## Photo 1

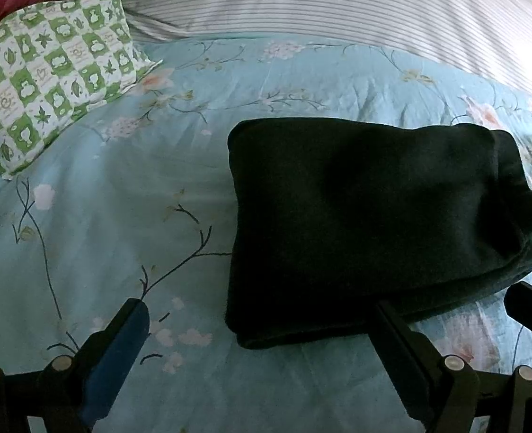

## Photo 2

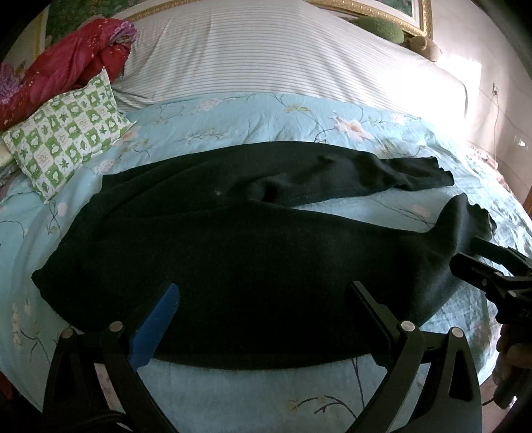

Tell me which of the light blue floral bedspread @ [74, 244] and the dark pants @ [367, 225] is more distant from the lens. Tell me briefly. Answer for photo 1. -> The light blue floral bedspread, by depth.
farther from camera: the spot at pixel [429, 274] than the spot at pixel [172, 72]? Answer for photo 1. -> No
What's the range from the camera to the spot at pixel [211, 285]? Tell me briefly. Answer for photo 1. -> About 7.2 in.
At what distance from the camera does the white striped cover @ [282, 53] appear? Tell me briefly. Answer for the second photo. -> The white striped cover @ [282, 53] sits about 16.7 in away.
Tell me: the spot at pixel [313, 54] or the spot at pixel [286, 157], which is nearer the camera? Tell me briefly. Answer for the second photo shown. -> It's the spot at pixel [286, 157].
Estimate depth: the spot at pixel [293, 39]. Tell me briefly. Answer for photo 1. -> About 18.6 in from the camera.
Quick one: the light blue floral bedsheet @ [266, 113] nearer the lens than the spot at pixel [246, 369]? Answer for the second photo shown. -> No
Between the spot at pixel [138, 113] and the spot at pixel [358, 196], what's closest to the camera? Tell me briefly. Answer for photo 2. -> The spot at pixel [358, 196].
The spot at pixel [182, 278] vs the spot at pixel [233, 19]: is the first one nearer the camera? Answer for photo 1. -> Yes
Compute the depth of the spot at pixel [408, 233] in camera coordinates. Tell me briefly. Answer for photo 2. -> The spot at pixel [408, 233] sits about 7.9 in away.
